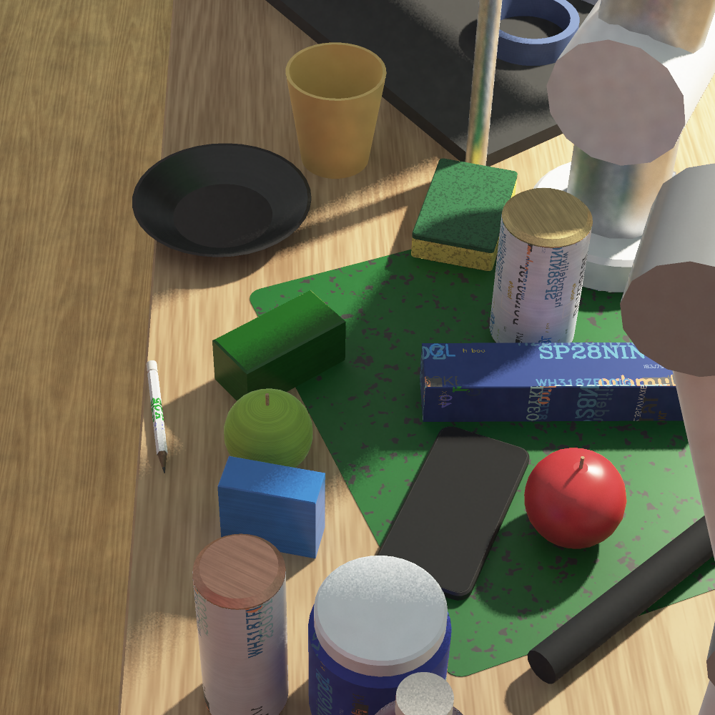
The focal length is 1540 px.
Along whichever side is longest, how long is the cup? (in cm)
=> Approx. 11.6 centimetres.
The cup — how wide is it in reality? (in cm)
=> Approx. 7.2 centimetres.
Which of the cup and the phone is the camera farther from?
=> The cup.
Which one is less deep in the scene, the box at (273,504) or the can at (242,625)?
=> The can.
